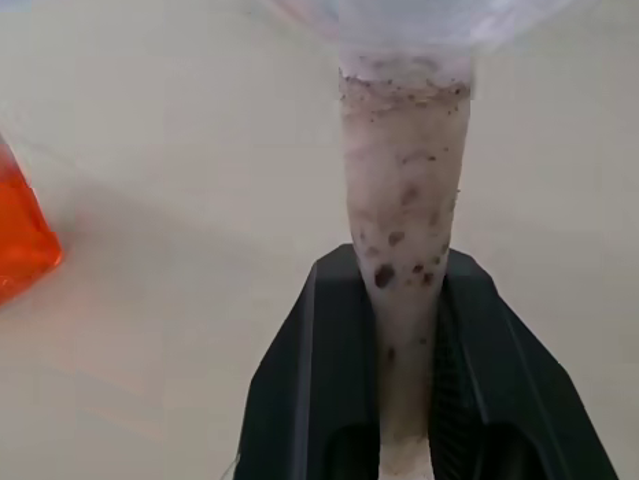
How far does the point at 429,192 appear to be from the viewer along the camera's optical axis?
6.4 centimetres

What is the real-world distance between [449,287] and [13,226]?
0.22 metres

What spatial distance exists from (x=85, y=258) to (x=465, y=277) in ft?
0.80

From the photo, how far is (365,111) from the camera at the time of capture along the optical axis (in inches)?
2.42

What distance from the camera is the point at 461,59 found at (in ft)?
0.19

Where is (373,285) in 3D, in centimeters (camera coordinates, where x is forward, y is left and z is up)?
(7.0, -0.7, -0.6)

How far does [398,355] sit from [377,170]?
0.086 ft

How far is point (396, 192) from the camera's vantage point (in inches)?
2.53

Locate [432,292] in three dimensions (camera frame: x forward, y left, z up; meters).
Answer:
(0.071, -0.015, -0.007)

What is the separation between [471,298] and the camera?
73 millimetres

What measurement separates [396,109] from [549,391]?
0.121 feet

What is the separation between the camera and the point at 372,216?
0.07m

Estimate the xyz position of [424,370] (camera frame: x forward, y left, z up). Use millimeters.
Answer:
(76, -15, -18)

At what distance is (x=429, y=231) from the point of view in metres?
0.07

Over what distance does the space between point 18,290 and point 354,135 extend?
0.796ft

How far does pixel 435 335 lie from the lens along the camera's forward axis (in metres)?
0.07

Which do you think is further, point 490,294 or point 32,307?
point 32,307

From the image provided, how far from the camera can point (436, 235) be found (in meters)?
0.07
